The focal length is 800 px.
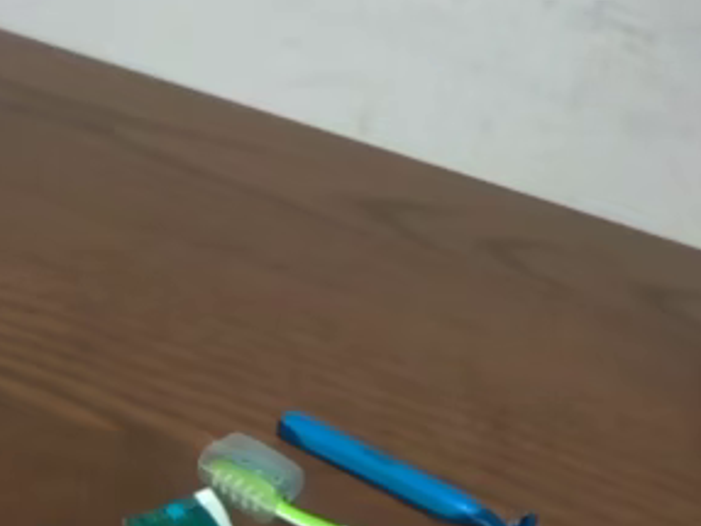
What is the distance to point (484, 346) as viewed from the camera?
1.411 feet

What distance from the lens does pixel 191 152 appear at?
536 millimetres

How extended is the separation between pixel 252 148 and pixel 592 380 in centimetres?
28.3

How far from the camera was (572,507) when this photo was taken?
1.120ft

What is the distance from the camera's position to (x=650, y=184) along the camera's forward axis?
594 millimetres

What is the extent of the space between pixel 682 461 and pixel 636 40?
1.000 ft

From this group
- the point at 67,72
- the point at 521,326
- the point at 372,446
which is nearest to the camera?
the point at 372,446

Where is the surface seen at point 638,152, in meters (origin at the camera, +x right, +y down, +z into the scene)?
(0.219, -0.083, 0.584)

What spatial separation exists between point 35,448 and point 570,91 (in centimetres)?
43.1

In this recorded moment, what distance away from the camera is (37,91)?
1.825 ft

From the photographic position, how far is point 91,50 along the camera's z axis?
0.627 metres

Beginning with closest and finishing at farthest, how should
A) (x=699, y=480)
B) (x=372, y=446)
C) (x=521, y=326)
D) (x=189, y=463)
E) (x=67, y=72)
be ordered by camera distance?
(x=189, y=463) < (x=372, y=446) < (x=699, y=480) < (x=521, y=326) < (x=67, y=72)

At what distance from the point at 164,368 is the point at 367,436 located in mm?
95

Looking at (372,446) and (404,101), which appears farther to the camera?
(404,101)

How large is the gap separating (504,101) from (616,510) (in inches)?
13.11

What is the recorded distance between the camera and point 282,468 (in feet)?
1.016

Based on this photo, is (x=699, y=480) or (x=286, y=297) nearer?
(x=699, y=480)

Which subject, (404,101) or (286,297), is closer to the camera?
(286,297)

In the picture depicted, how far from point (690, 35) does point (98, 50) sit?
17.12 inches

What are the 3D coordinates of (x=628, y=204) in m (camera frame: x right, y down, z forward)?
(0.219, -0.046, 0.606)

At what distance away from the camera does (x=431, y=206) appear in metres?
0.556

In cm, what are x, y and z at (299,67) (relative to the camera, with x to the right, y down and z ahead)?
(-3.6, -14.5, 60.2)

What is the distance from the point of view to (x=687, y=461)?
15.26 inches
